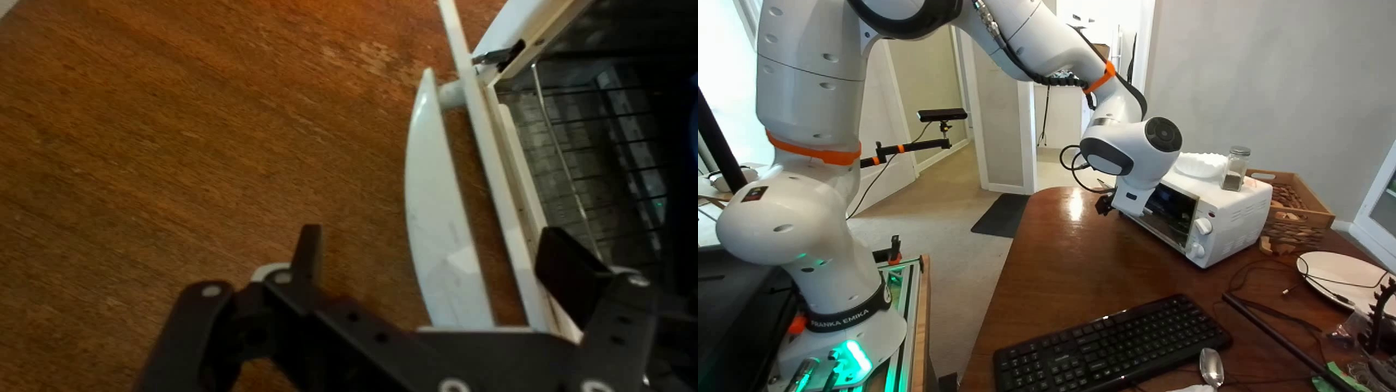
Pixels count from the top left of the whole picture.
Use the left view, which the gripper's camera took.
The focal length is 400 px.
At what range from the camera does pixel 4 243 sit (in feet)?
0.809

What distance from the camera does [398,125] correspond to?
0.327 meters

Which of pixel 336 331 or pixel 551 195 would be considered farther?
pixel 551 195

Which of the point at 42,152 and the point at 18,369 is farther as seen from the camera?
the point at 42,152

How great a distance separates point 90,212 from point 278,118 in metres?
0.141

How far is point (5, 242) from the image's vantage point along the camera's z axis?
0.811 feet

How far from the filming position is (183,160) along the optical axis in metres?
0.283

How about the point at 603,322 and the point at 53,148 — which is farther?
the point at 53,148

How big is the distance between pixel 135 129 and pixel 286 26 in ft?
0.478

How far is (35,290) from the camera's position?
0.796 ft

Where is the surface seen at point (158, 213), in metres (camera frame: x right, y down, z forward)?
(-0.130, 0.011, 0.270)

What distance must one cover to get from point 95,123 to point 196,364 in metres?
0.259

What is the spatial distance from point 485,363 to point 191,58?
0.304 meters

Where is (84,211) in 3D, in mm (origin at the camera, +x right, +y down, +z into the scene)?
(-174, 9, 261)

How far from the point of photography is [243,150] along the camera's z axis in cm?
29.4

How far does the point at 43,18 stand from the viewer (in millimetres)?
292

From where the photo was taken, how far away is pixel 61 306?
0.243 m
